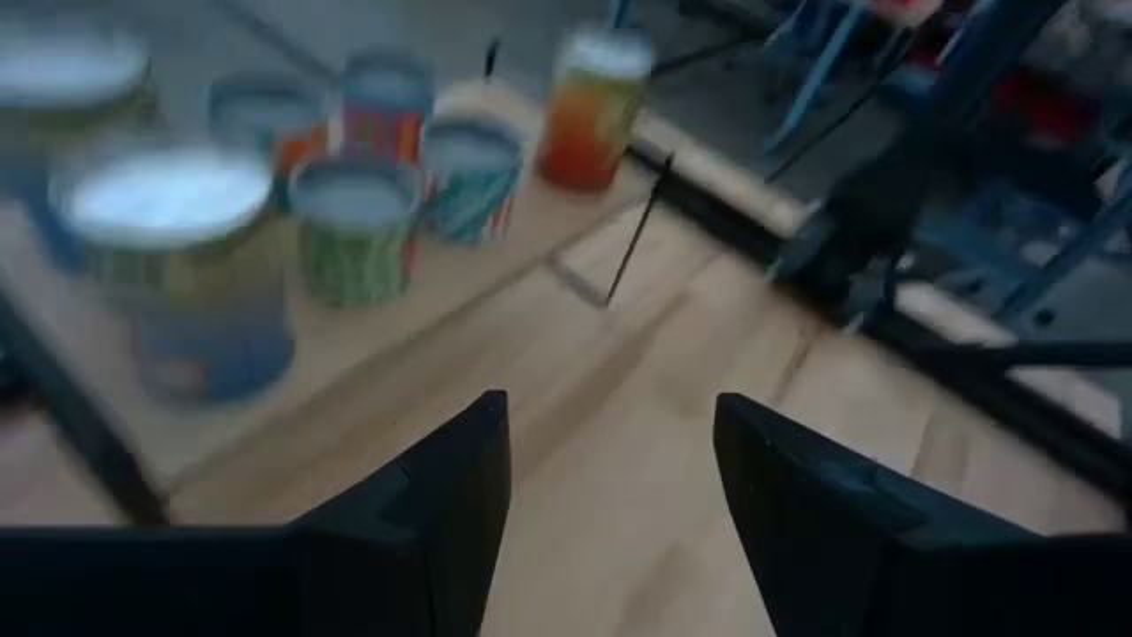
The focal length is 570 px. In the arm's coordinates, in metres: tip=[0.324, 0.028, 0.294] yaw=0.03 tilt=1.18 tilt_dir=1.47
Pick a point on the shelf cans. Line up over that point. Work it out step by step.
Shelf cans: at (354, 225)
Where the gripper would land: below the picture
Error right in the picture ≈ -0.089 m
Error up in the picture ≈ 0.163 m
Picture right, in the arm's axes = (cos(yaw), sin(yaw)) = (cos(0.03), sin(0.03)) = (1.000, 0.030)
Picture up, in the arm's axes = (-sin(yaw), cos(yaw)) = (-0.030, 1.000)
Move = error right × picture right + error up × picture up = -0.089 × (1.000, 0.030) + 0.163 × (-0.030, 1.000) = (-0.094, 0.160) m
New position = tip + move = (0.324, 0.028) + (-0.094, 0.160) = (0.230, 0.188) m
Length of the move = √((-0.094)² + 0.160²) = 0.186 m
Lined up before the move (within 0.02 m)? 0.186 ≥ 0.02, so no
